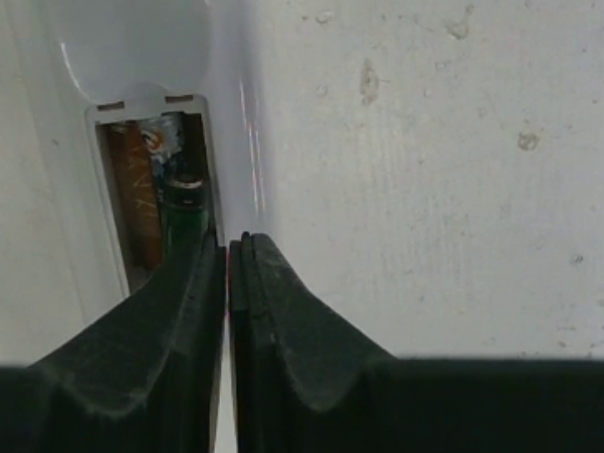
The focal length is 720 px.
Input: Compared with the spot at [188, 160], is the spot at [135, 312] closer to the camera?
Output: Yes
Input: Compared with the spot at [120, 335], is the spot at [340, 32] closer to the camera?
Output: No
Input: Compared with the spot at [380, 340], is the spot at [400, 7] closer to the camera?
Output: Yes
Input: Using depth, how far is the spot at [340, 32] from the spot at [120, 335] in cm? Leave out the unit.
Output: 9.5
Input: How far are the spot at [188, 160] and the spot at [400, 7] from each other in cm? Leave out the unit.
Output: 5.8
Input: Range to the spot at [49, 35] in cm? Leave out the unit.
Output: 12.8
